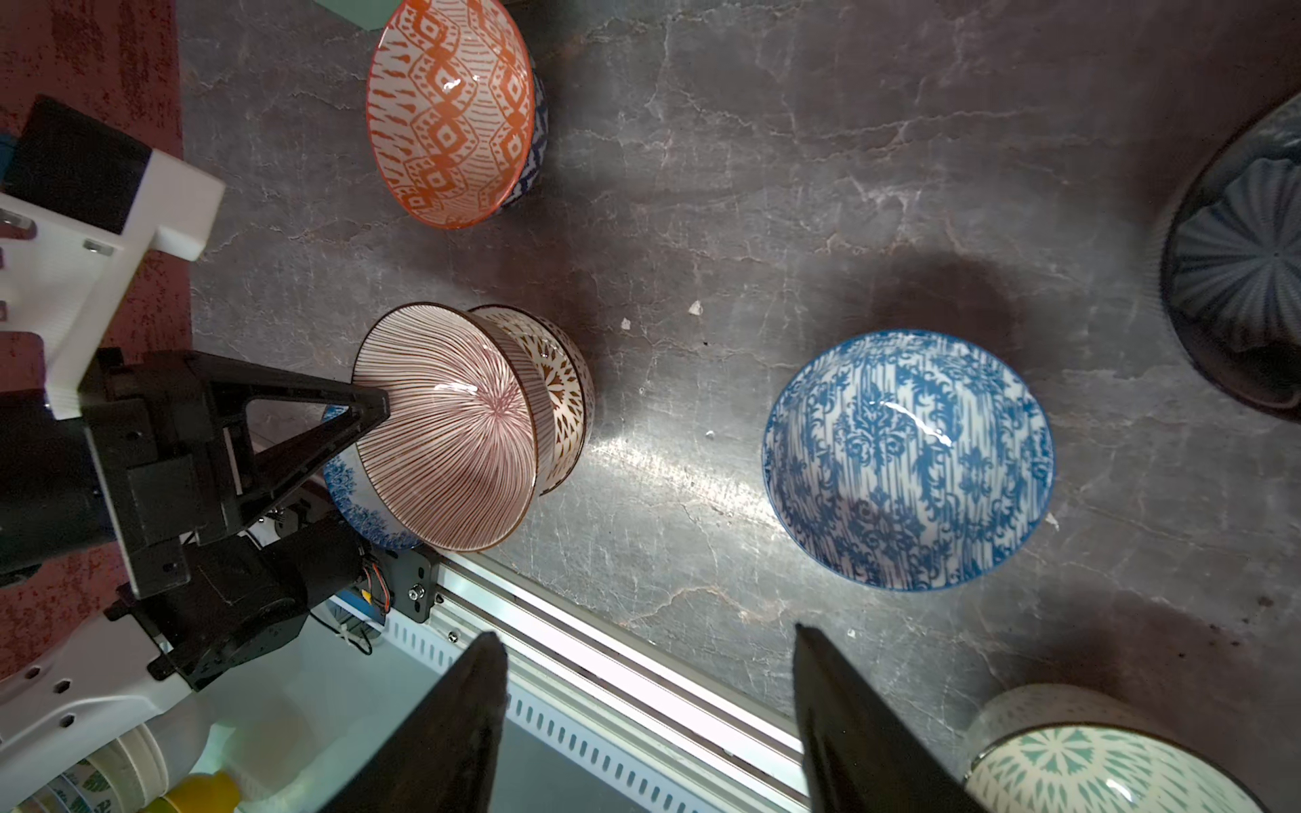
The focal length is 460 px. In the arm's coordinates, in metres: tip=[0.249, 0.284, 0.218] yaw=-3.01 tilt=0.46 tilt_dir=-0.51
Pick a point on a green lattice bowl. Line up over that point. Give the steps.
Green lattice bowl: at (1095, 760)
Where the gripper would land: (767, 424)
Gap right in the picture ≈ 0.185 m
Gap up in the picture ≈ -0.161 m
Picture right, in the arm's axes = (cos(yaw), sin(yaw)) = (cos(-3.01), sin(-3.01)) = (-0.991, -0.131)
Picture up, in the arm's axes = (-sin(yaw), cos(yaw)) = (0.131, -0.991)
Move = gap right · picture right + gap up · picture up = 0.185 · (-0.991, -0.131) + (-0.161) · (0.131, -0.991) = (-0.204, 0.135) m
Goal = tip + move = (0.249, 0.284) + (-0.204, 0.135) = (0.045, 0.419) m
Length of the move = √((-0.204)² + 0.135²) = 0.245 m
Lined up to begin with (within 0.02 m)? 0.245 ≥ 0.02, so no
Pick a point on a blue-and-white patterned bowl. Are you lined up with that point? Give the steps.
Blue-and-white patterned bowl: at (910, 467)
Where the gripper would land: (767, 424)
Gap right in the picture ≈ 0.078 m
Gap up in the picture ≈ -0.013 m
Picture right, in the arm's axes = (cos(yaw), sin(yaw)) = (cos(-3.01), sin(-3.01)) = (-0.991, -0.131)
Picture up, in the arm's axes = (-sin(yaw), cos(yaw)) = (0.131, -0.991)
Move = gap right · picture right + gap up · picture up = 0.078 · (-0.991, -0.131) + (-0.013) · (0.131, -0.991) = (-0.079, 0.003) m
Goal = tip + move = (0.249, 0.284) + (-0.079, 0.003) = (0.170, 0.287) m
Length of the move = √((-0.079)² + 0.003²) = 0.079 m
Lined up (within 0.02 m)? 0.079 ≥ 0.02, so no
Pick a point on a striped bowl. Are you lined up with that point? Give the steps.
Striped bowl: at (458, 459)
Where the gripper would land: (767, 424)
Gap right in the picture ≈ -0.163 m
Gap up in the picture ≈ -0.017 m
Picture right, in the arm's axes = (cos(yaw), sin(yaw)) = (cos(-3.01), sin(-3.01)) = (-0.991, -0.131)
Picture up, in the arm's axes = (-sin(yaw), cos(yaw)) = (0.131, -0.991)
Move = gap right · picture right + gap up · picture up = -0.163 · (-0.991, -0.131) + (-0.017) · (0.131, -0.991) = (0.159, 0.038) m
Goal = tip + move = (0.249, 0.284) + (0.159, 0.038) = (0.408, 0.322) m
Length of the move = √(0.159² + 0.038²) = 0.163 m
Lined up (within 0.02 m)? 0.163 ≥ 0.02, so no
